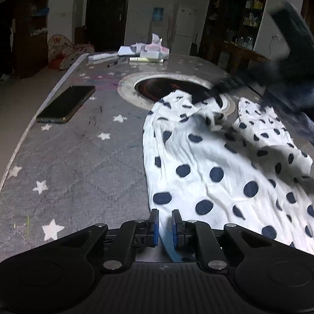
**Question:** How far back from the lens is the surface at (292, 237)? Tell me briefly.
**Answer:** Roughly 6.0 inches.

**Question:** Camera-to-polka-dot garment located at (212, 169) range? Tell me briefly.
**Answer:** Estimated at 8.8 inches.

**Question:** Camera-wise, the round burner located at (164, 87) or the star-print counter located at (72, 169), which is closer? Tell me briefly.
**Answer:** The star-print counter is closest.

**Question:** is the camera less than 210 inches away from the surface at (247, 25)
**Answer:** yes

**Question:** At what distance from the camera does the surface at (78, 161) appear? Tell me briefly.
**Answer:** Roughly 9.0 inches from the viewpoint.

